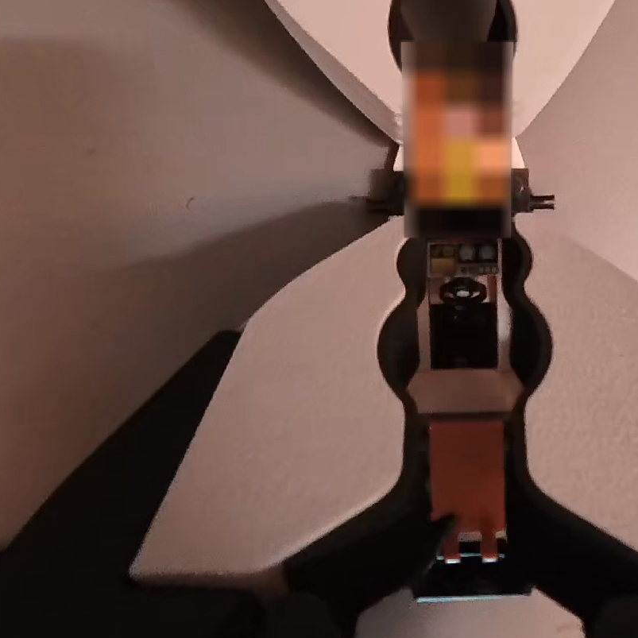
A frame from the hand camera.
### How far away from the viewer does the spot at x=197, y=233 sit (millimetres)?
168

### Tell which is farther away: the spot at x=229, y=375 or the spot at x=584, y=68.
spot at x=584, y=68

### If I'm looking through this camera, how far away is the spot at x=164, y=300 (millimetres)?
173

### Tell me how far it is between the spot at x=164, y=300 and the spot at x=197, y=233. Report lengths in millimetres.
19

